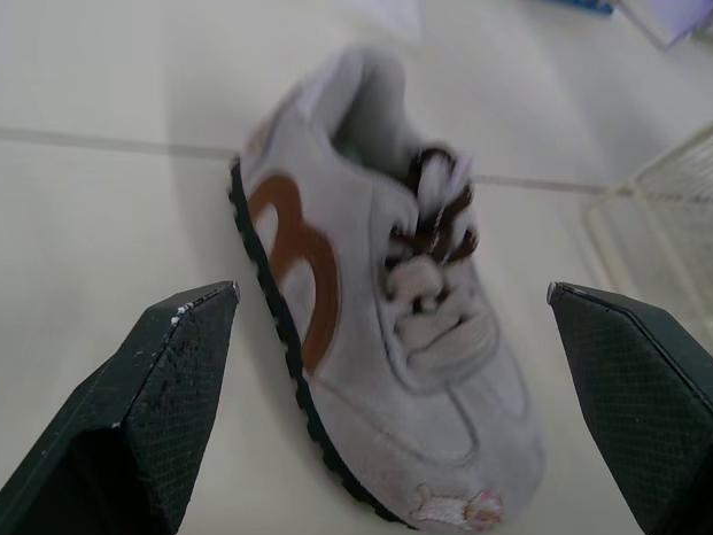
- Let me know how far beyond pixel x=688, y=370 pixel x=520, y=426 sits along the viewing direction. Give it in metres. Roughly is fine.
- 0.09 meters
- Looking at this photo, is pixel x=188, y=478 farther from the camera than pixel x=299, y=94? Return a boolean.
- False
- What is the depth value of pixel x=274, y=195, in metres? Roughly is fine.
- 0.15 meters
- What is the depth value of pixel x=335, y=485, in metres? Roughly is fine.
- 0.15 meters
